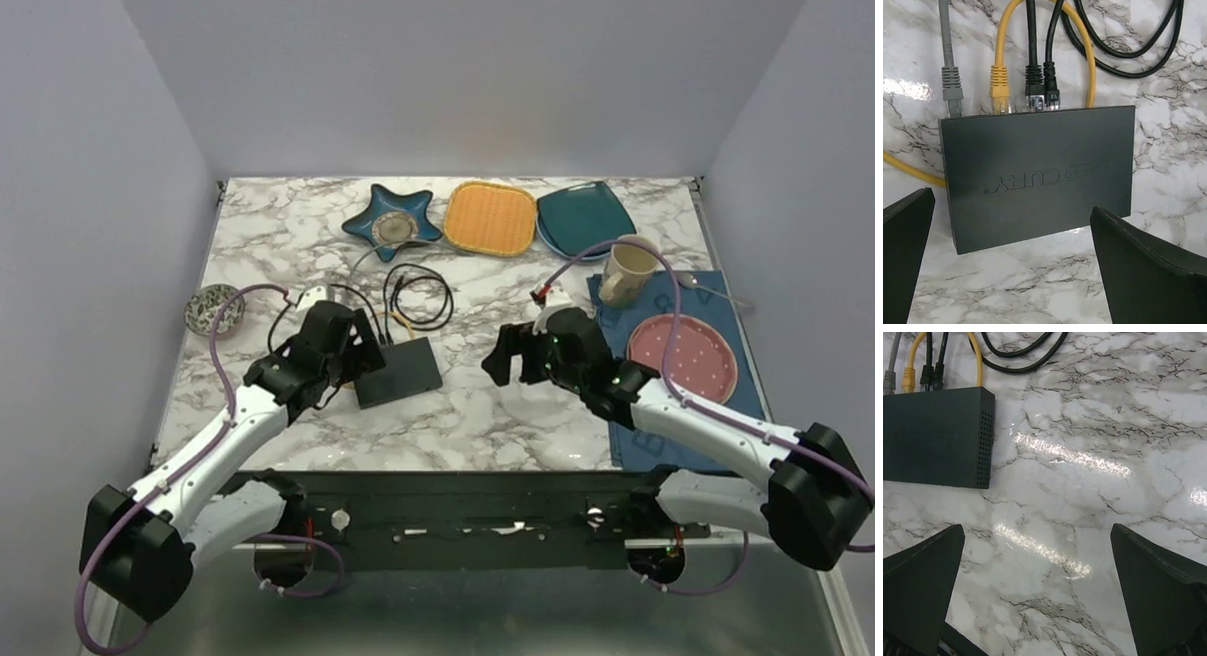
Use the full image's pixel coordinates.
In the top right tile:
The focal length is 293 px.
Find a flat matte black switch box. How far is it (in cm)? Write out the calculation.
Pixel: (1037, 175)
Endpoints: (1036, 113), (1050, 234)
Span in pixels = √((1050 − 1036)² + (234 − 113)²) = 122 px
Real span ≈ 9.7 cm
Distance = focal length × real span ÷ span in pixels = 293 × 9.7 ÷ 122 = 23.3 cm
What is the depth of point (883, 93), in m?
0.207
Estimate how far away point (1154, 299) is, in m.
0.079
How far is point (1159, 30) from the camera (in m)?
0.271
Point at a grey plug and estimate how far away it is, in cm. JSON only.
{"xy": [952, 84], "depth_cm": 19.7}
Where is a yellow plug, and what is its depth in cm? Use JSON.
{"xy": [998, 81], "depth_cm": 20.6}
